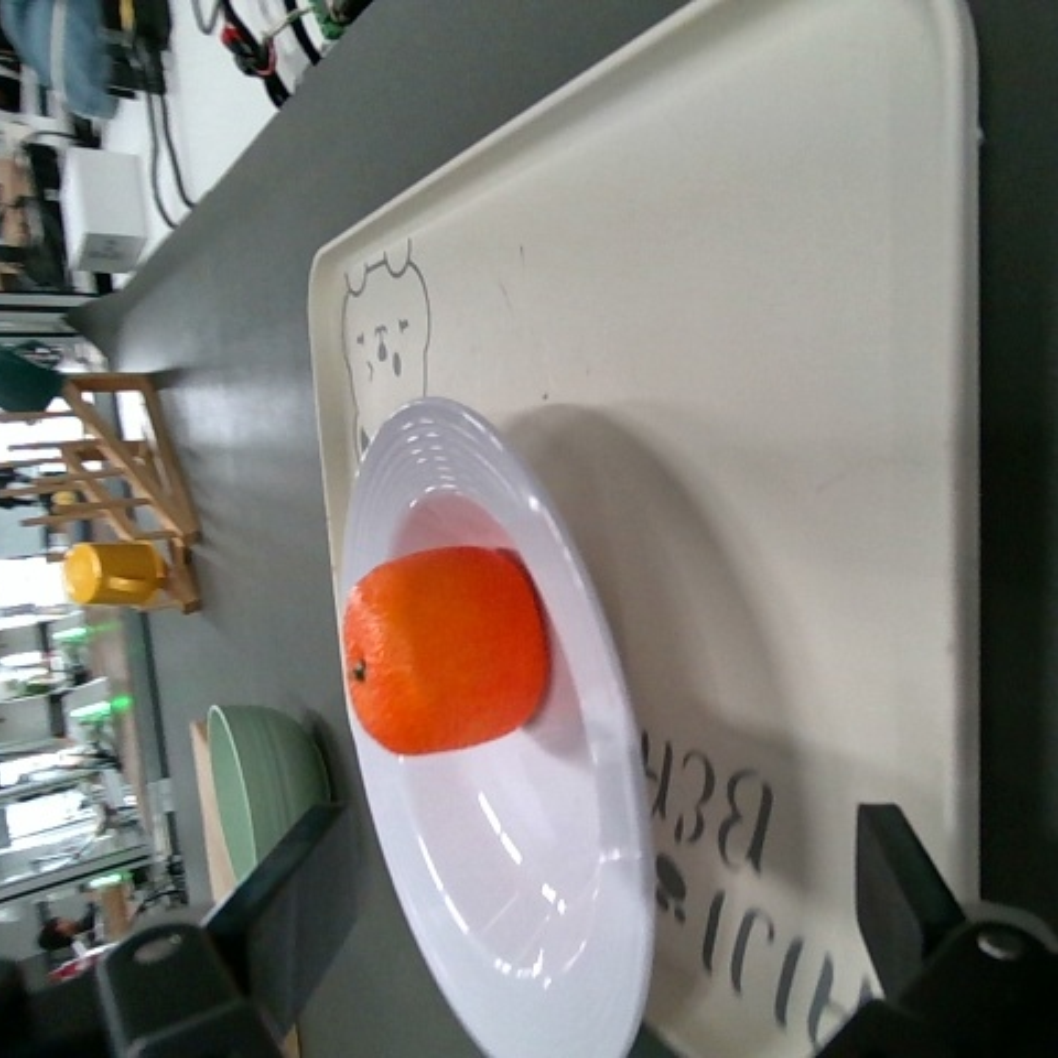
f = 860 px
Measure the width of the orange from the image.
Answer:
64 mm
